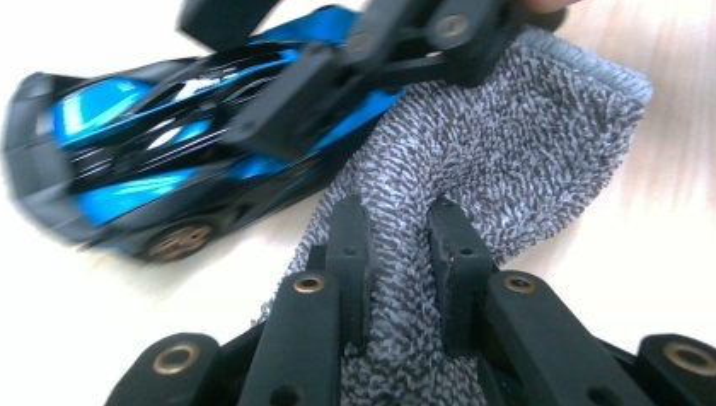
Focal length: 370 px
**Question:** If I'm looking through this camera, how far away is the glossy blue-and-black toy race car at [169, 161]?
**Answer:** I'd estimate 11.3cm.

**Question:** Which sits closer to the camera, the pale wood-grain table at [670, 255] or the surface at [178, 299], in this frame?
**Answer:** Should be the surface at [178, 299].

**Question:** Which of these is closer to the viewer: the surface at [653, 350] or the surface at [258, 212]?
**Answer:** That would be the surface at [653, 350].

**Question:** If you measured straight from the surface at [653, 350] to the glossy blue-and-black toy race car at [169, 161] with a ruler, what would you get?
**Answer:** 12.2cm or so.

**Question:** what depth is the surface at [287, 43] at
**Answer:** Estimated at 13.6cm.

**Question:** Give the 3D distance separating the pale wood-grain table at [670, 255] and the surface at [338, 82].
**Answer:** About 14.9cm.

